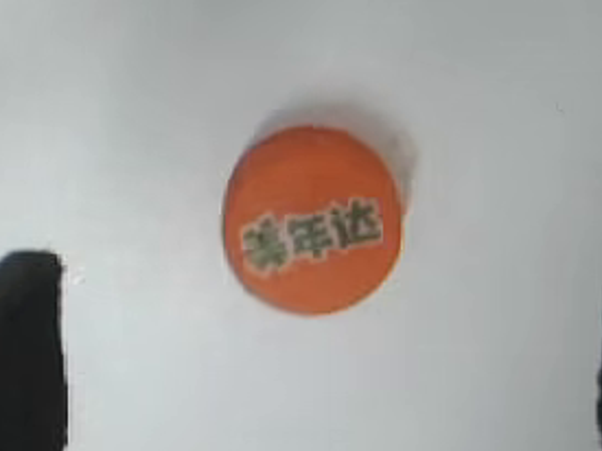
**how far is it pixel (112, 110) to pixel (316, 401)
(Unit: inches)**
2.4 inches

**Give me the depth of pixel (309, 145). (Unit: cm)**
16.1 centimetres

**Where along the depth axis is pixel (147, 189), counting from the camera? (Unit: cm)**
17.6 centimetres

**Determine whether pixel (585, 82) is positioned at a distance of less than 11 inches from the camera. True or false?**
true

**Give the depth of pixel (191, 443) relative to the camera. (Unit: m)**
0.194 metres

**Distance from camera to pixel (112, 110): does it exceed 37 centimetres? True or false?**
false

